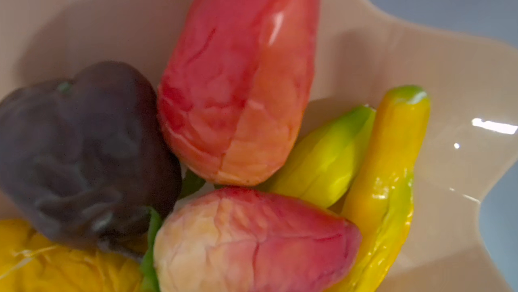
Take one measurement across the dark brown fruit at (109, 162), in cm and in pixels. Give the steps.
Physical size ≈ 5.0 cm
Edge pixels: (9, 197), (165, 143)
Apparent size = √((165 - 9)² + (197 - 143)²) = 165 px
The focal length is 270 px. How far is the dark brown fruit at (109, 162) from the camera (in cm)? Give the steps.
Depth = focal length · physical size / apparent size = 270 · 5.0 / 165 = 8.2 cm
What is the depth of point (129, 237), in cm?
9.5
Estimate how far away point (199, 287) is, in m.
0.078
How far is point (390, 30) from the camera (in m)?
0.091
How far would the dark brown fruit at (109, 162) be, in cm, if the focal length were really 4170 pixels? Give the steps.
Depth = focal length · physical size / apparent size = 4170 · 5.0 / 165 = 126.4 cm
